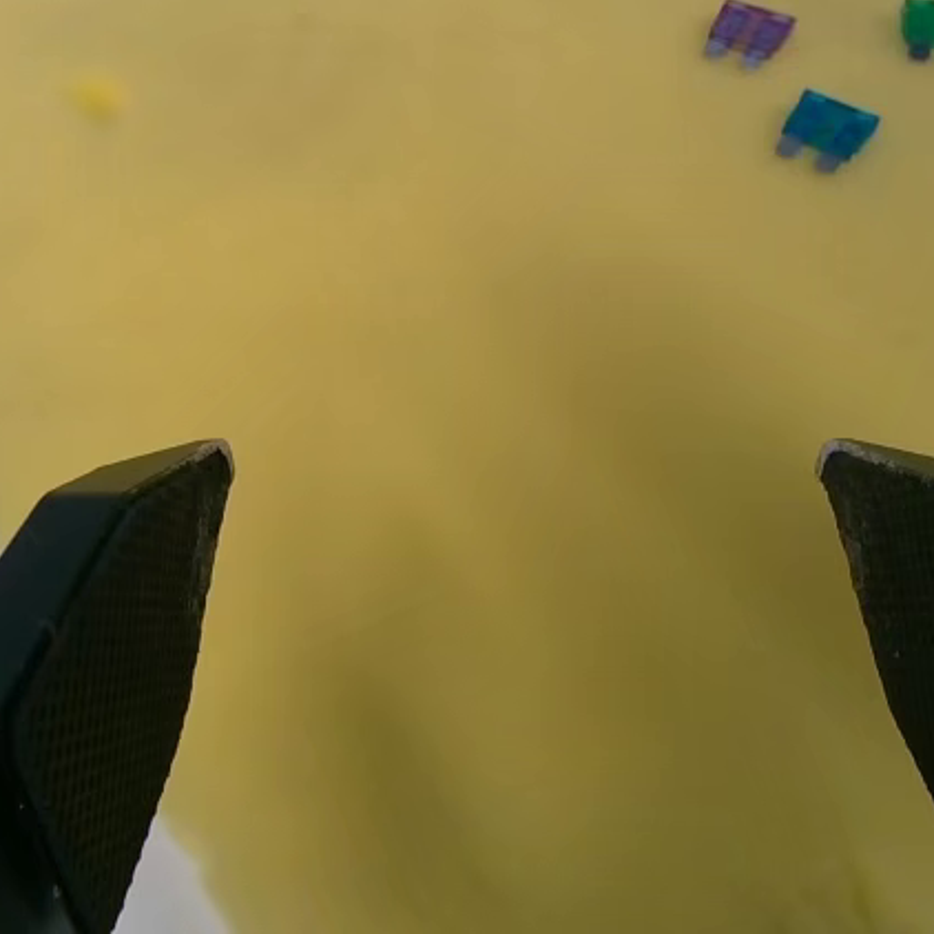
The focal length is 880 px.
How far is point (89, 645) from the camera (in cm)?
6.5
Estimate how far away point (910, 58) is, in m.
0.220
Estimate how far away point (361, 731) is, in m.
0.136
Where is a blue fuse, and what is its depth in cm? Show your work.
Pixel: (822, 125)
Edge pixels: (788, 119), (860, 147)
Size in pixels = √((860 - 788)² + (147 - 119)²) = 77 px
Actual size ≈ 1.8 cm
Depth = focal length · actual size / size in pixels = 880 · 1.8 / 77 = 20.6 cm
